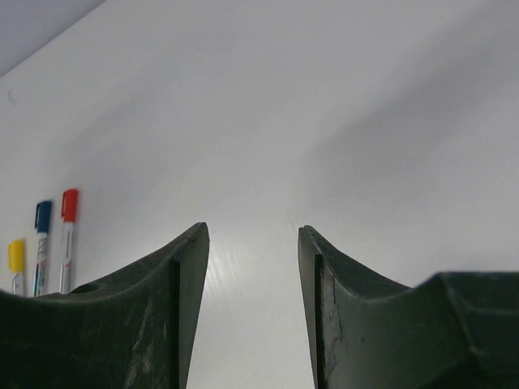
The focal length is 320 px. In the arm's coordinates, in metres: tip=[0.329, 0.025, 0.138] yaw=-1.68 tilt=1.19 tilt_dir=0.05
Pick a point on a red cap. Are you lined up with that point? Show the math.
Red cap: pixel (69, 202)
Going straight down, the gripper lands at: (320, 252)
Gap right in the picture ≈ -0.293 m
Gap up in the picture ≈ 0.066 m
Picture right, in the arm's axes = (cos(yaw), sin(yaw)) = (cos(-1.68), sin(-1.68)) = (-0.109, -0.994)
Picture up, in the arm's axes = (-sin(yaw), cos(yaw)) = (0.994, -0.109)
Move = gap right × picture right + gap up × picture up = -0.293 × (-0.109, -0.994) + 0.066 × (0.994, -0.109) = (0.098, 0.284) m
Target = tip + move = (0.329, 0.025) + (0.098, 0.284) = (0.427, 0.309) m
Distance to move = √(0.098² + 0.284²) = 0.300 m
Lined up (within 0.02 m)? 0.300 ≥ 0.02, so no
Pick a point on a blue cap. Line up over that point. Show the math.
Blue cap: pixel (42, 222)
Going straight down, the gripper lands at: (320, 252)
Gap right in the picture ≈ -0.332 m
Gap up in the picture ≈ 0.044 m
Picture right, in the arm's axes = (cos(yaw), sin(yaw)) = (cos(-1.68), sin(-1.68)) = (-0.109, -0.994)
Picture up, in the arm's axes = (-sin(yaw), cos(yaw)) = (0.994, -0.109)
Move = gap right × picture right + gap up × picture up = -0.332 × (-0.109, -0.994) + 0.044 × (0.994, -0.109) = (0.080, 0.325) m
Target = tip + move = (0.329, 0.025) + (0.080, 0.325) = (0.409, 0.350) m
Distance to move = √(0.080² + 0.325²) = 0.335 m
Lined up already (within 0.02 m)? 0.335 ≥ 0.02, so no
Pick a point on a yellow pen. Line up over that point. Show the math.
Yellow pen: pixel (17, 247)
Going straight down, the gripper lands at: (320, 252)
Gap right in the picture ≈ -0.369 m
Gap up in the picture ≈ 0.016 m
Picture right, in the arm's axes = (cos(yaw), sin(yaw)) = (cos(-1.68), sin(-1.68)) = (-0.109, -0.994)
Picture up, in the arm's axes = (-sin(yaw), cos(yaw)) = (0.994, -0.109)
Move = gap right × picture right + gap up × picture up = -0.369 × (-0.109, -0.994) + 0.016 × (0.994, -0.109) = (0.056, 0.365) m
Target = tip + move = (0.329, 0.025) + (0.056, 0.365) = (0.385, 0.390) m
Distance to move = √(0.056² + 0.365²) = 0.369 m
Lined up already (within 0.02 m)? 0.369 ≥ 0.02, so no
